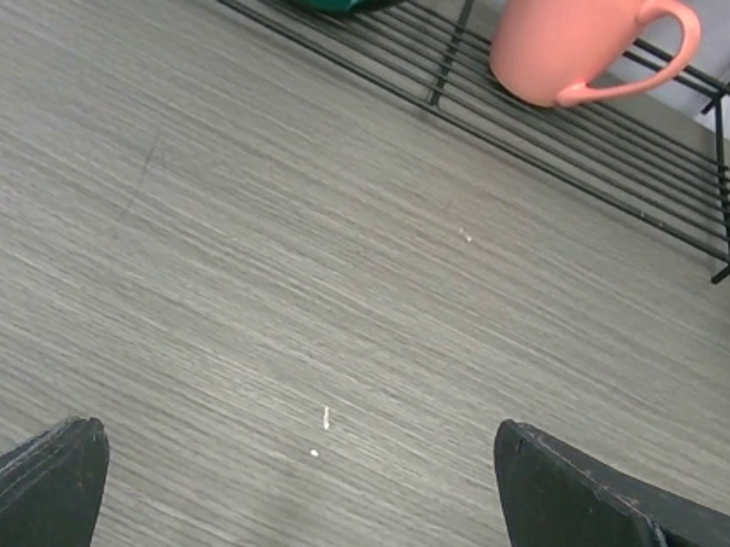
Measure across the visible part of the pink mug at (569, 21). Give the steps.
True span ≈ 10.5 cm
Edges: (500, 21), (697, 21)
Apparent span = 697 − 500 = 197 px
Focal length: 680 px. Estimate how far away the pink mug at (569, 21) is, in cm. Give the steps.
Distance from the camera = focal length × true span ÷ apparent span = 680 × 10.5 ÷ 197 = 36.2 cm
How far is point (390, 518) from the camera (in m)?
0.279
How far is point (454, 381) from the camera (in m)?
0.321
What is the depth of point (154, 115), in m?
0.342
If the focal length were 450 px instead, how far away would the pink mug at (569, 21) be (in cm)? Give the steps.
Distance from the camera = focal length × true span ÷ apparent span = 450 × 10.5 ÷ 197 = 24.0 cm
